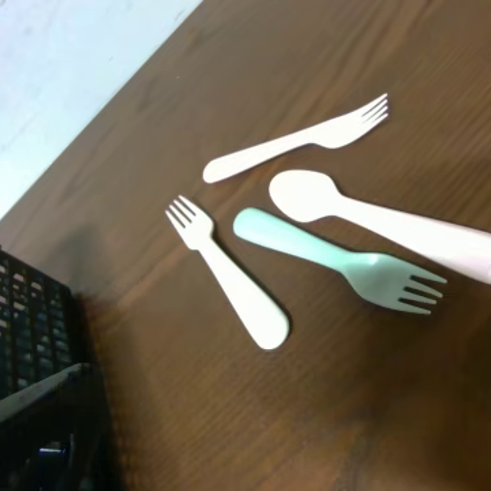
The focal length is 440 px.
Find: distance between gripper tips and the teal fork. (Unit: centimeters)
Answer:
approximately 15.8 centimeters
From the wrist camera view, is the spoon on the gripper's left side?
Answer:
no
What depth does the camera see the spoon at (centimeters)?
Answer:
approximately 23.2 centimeters
